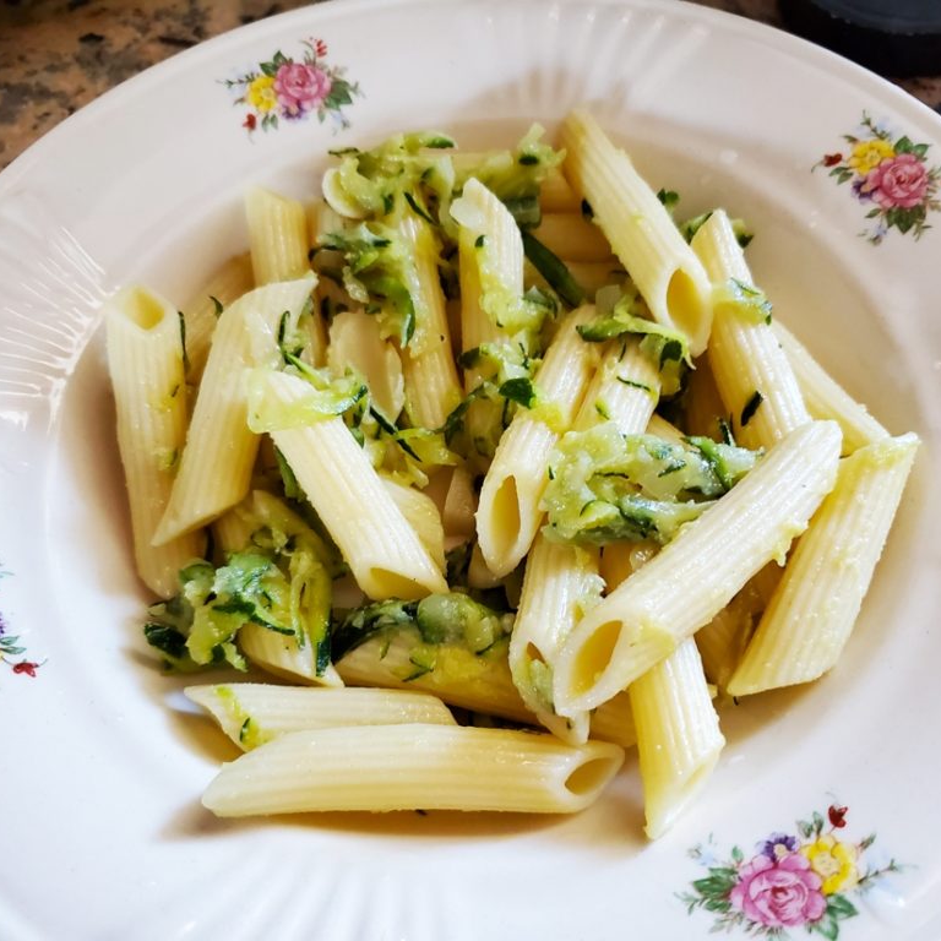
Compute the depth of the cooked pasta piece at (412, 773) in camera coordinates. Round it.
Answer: about 22 cm
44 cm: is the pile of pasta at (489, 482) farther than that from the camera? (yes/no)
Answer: no
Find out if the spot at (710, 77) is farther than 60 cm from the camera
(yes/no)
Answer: no
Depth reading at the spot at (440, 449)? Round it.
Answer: about 25 cm
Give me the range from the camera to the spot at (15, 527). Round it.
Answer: about 23 cm
